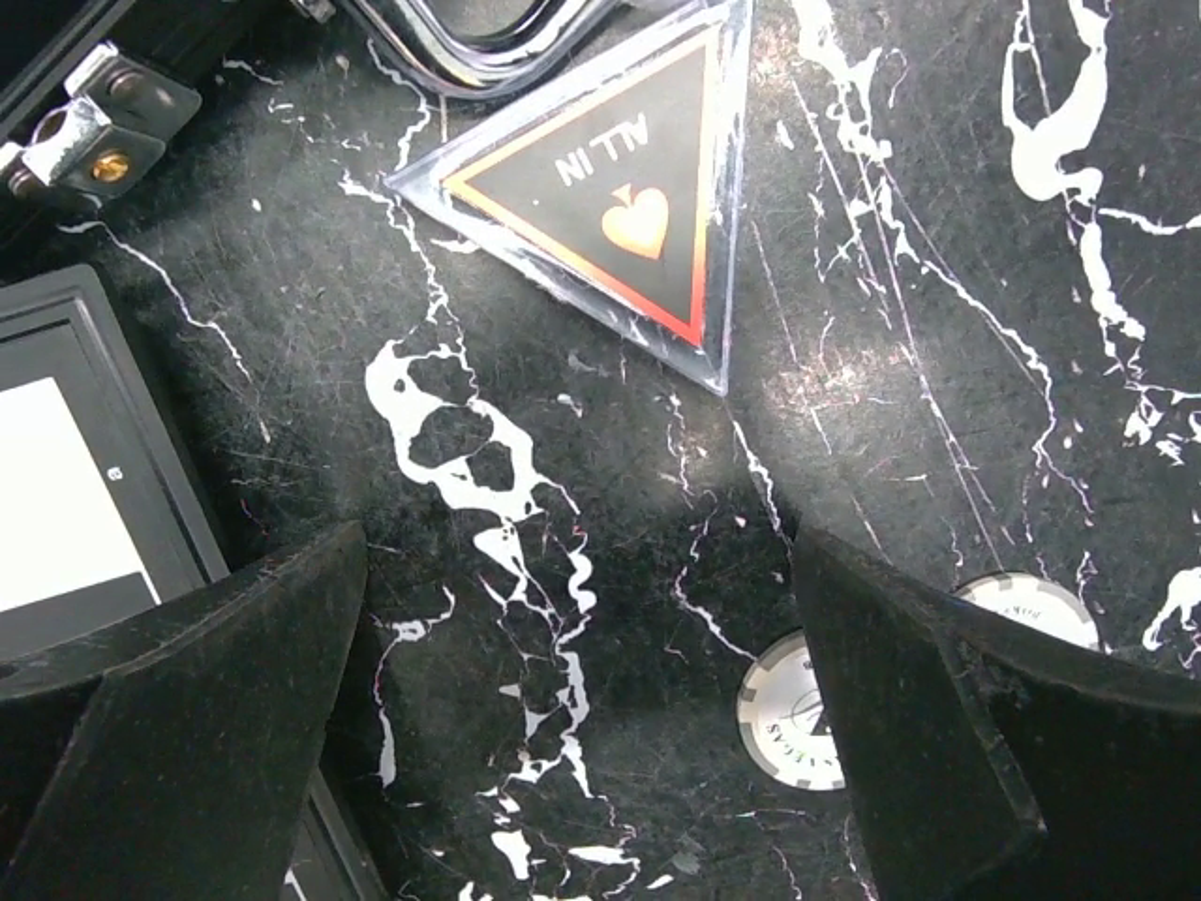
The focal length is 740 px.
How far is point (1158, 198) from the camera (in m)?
0.139
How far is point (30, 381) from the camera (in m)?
0.121
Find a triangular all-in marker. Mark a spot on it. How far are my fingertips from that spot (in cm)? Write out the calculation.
Where the fingertips would meet: pixel (577, 546), depth: about 14.9 cm
Triangular all-in marker: pixel (597, 183), depth: about 12.8 cm
Ahead = object depth - fingertip depth = 12.8 - 14.9 = -2.1 cm
Right of the fingertips: about 0.4 cm
Down from the fingertips: about -6.6 cm
Distance = sqrt(ahead^2 + right^2 + down^2) = sqrt((-2.1)^2 + 0.4^2 + (-6.6)^2) = 6.9 cm
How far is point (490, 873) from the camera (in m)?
0.172
